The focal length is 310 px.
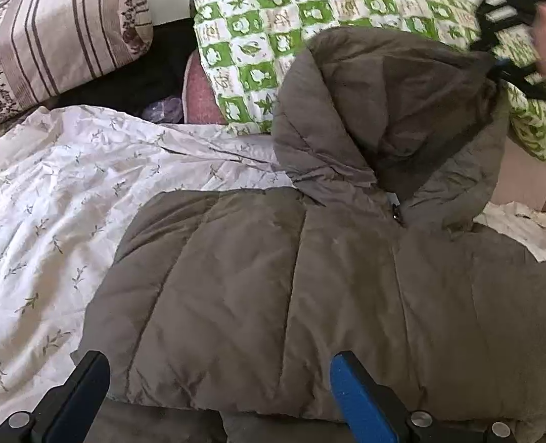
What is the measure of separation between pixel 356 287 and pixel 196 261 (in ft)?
0.314

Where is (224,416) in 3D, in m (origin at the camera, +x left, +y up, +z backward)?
(0.021, -0.094, -0.128)

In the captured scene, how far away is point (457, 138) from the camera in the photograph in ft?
1.087

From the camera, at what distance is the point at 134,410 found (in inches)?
4.94

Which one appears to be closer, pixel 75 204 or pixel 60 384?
pixel 60 384

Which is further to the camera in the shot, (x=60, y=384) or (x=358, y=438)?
(x=60, y=384)

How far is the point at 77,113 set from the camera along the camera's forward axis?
0.397 m

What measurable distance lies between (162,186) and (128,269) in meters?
0.200

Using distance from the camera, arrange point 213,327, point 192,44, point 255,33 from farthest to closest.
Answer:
point 192,44, point 255,33, point 213,327

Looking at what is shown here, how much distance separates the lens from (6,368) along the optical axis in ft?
0.461

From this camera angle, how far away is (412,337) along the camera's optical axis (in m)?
0.152

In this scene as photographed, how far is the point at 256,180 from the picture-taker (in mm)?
399

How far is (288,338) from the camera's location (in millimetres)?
141

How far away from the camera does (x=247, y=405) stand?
12.0 centimetres

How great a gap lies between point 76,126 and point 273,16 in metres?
0.331

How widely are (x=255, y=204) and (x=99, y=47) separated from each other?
0.374 meters

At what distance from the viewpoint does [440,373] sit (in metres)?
0.136

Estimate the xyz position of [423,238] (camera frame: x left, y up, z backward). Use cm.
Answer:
(-12.6, -1.0, -23.7)

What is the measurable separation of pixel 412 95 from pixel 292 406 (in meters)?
0.327

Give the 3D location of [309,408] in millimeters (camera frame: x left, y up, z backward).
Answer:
(-20, -84, -123)

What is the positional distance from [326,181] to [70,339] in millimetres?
280

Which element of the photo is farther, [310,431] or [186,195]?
[186,195]

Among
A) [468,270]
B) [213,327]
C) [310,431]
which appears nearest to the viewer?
[310,431]
